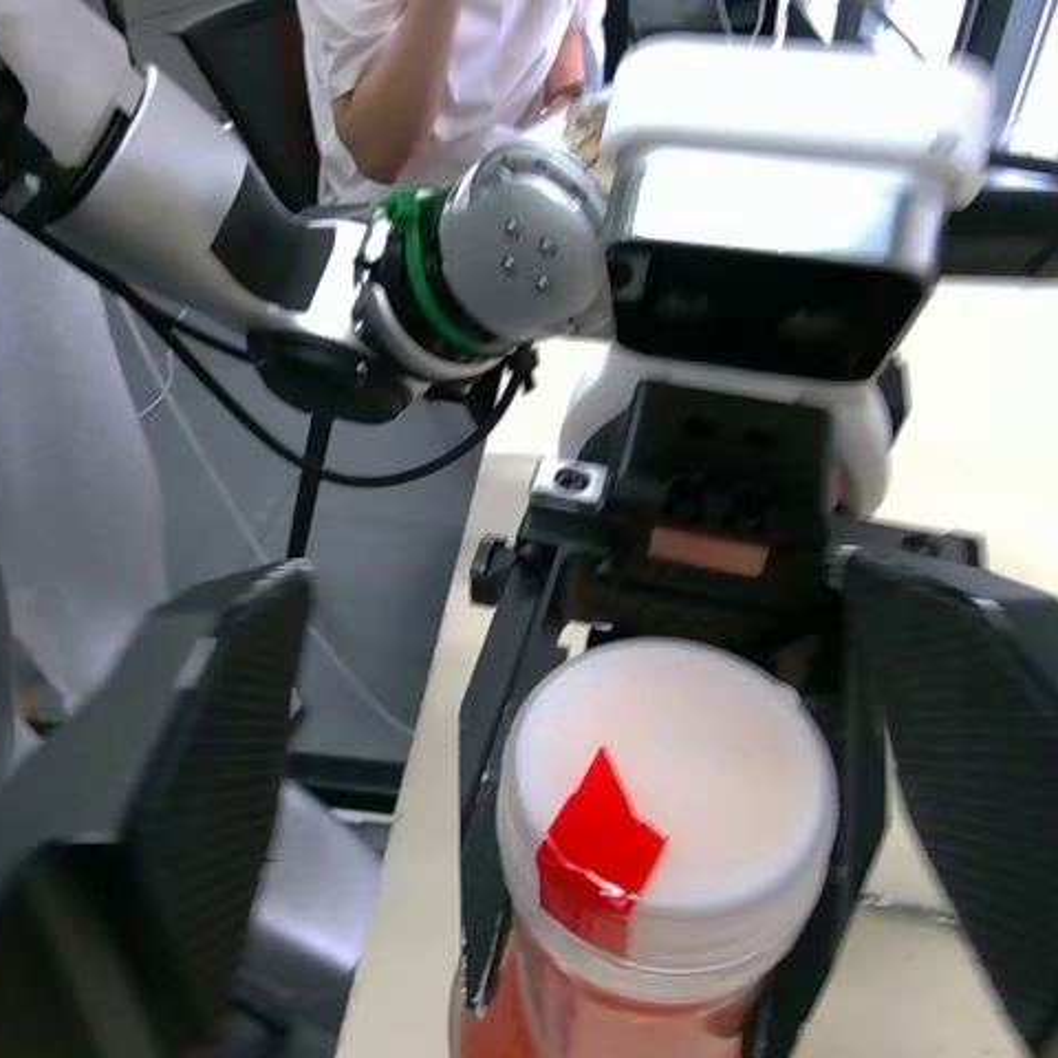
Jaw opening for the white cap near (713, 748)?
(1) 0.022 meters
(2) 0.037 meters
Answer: 2
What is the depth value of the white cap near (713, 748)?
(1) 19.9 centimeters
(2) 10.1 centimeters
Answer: 2
